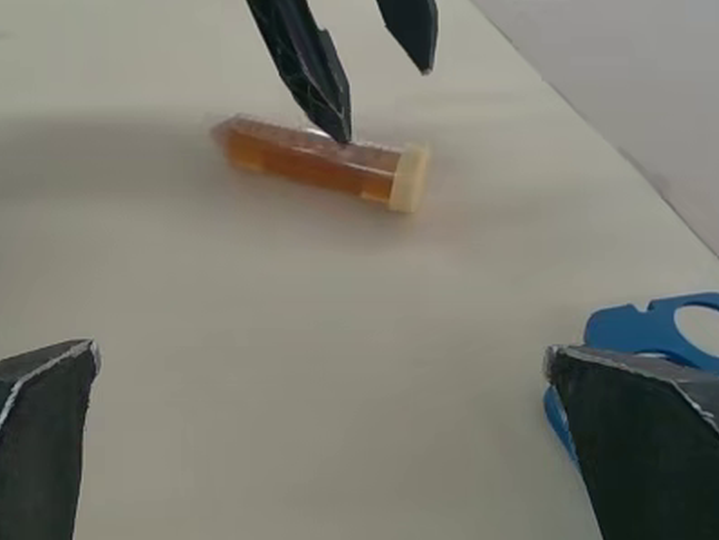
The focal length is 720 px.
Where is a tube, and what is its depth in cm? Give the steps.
Position in the image: (316, 156)
Opposite edges: (221, 147), (422, 182)
Span in pixels = sqrt((422 - 221)^2 + (182 - 147)^2) = 204 px
True span: about 10.3 cm
Distance from the camera = focal length * true span / span in pixels = 720 * 10.3 / 204 = 36.4 cm
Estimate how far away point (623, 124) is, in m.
0.446
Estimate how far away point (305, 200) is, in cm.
36.3
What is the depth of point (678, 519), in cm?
7.3
